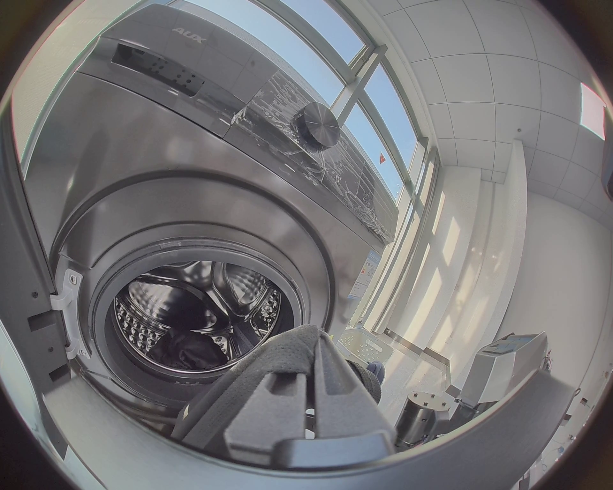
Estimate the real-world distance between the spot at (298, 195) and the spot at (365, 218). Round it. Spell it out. Fourteen centimetres.
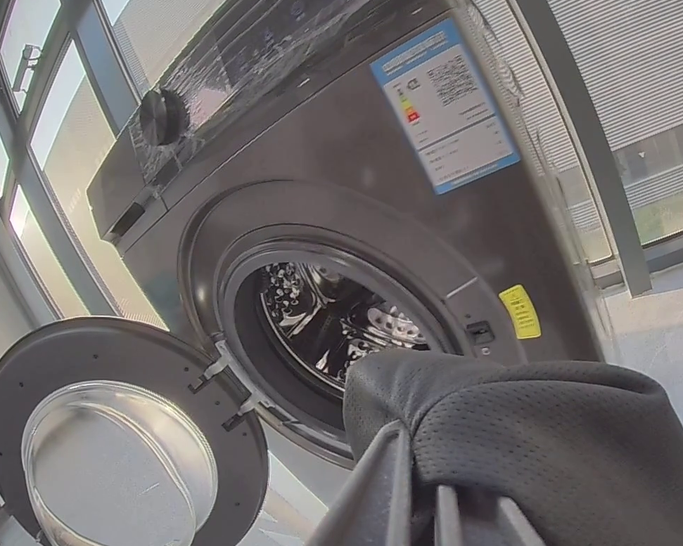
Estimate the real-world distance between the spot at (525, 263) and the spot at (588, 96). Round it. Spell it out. Sixty-seven centimetres.
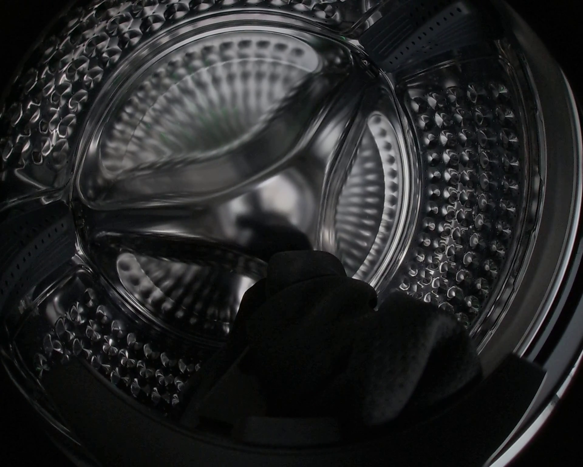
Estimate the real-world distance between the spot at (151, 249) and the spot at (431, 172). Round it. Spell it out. Forty centimetres.
